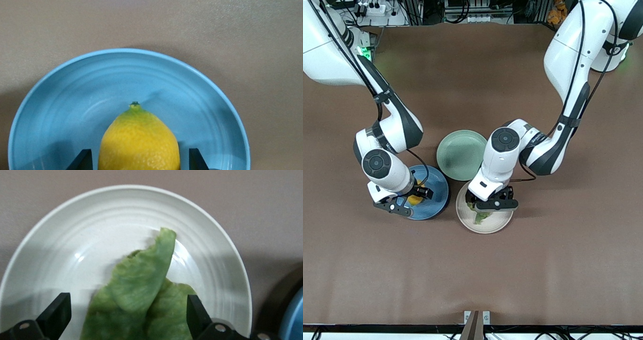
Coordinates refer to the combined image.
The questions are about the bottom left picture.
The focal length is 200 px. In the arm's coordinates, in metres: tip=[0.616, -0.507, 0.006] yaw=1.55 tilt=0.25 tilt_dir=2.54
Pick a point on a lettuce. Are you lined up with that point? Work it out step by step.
Lettuce: pixel (142, 308)
Where the gripper would land: (129, 304)
Error right in the image: about 0.010 m
Error up in the image: about -0.003 m
Image right, in the arm's axes = (cos(yaw), sin(yaw)) = (cos(1.55), sin(1.55)) = (0.021, 1.000)
Image up, in the arm's axes = (-sin(yaw), cos(yaw)) = (-1.000, 0.021)
Move = error right * image right + error up * image up = 0.010 * (0.021, 1.000) + (-0.003) * (-1.000, 0.021) = (0.003, 0.010) m
Goal = tip + move = (0.616, -0.507) + (0.003, 0.010) = (0.619, -0.497) m
Length of the move = sqrt(0.003^2 + 0.010^2) = 0.010 m
Lined up (within 0.02 m)? 0.010 < 0.02, so yes
